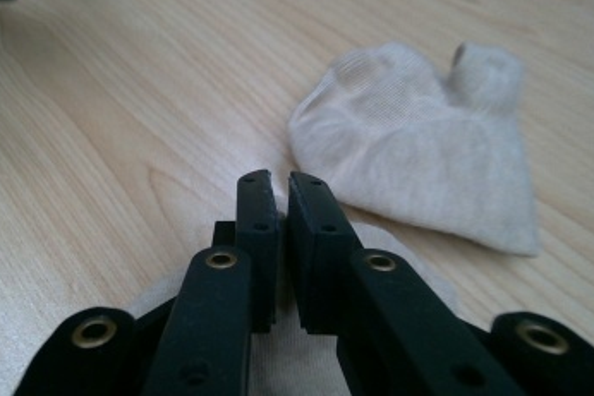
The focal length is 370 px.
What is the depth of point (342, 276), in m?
0.073
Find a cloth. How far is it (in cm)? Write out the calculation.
Position in the image: (404, 134)
Edges: (292, 149), (522, 149)
Apparent size = 522 − 292 = 230 px
Actual size ≈ 8.8 cm
Depth = focal length × actual size ÷ apparent size = 370 × 8.8 ÷ 230 = 14.2 cm
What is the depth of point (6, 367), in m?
0.105
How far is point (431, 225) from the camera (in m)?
0.122
